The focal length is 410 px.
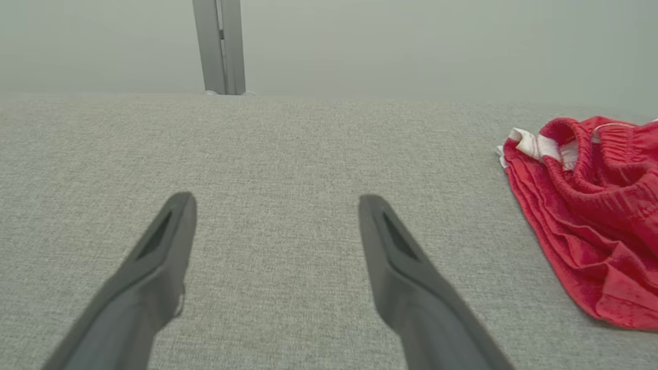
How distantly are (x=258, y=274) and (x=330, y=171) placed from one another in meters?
0.107

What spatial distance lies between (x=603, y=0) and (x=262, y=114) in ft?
1.917

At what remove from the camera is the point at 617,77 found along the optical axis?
2.410 ft

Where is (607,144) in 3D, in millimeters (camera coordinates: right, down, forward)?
(170, -25, 279)

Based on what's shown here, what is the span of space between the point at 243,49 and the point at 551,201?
21.54 inches

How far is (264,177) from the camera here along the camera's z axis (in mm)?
288

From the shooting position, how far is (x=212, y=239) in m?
0.237

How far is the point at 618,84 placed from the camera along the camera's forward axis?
74.2 cm

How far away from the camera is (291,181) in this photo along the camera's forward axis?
289 mm

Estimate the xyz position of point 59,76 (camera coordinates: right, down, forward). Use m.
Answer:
(-0.497, -0.202, 0.686)

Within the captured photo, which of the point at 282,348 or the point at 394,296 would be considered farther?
the point at 282,348

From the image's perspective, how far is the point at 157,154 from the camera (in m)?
0.305

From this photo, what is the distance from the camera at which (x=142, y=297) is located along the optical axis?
7.2 cm

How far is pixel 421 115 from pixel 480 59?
0.379 metres

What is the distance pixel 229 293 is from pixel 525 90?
2.255ft

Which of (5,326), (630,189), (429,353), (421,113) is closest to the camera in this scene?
(429,353)

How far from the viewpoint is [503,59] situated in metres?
0.708

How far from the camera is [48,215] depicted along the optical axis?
243mm

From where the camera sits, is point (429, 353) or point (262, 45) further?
point (262, 45)

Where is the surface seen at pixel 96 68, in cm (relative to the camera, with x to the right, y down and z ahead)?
(-42.0, -21.2, 68.2)

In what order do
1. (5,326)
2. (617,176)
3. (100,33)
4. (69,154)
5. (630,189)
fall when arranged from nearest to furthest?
1. (5,326)
2. (630,189)
3. (617,176)
4. (69,154)
5. (100,33)

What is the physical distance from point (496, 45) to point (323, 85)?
0.281 m

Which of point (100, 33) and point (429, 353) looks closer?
point (429, 353)
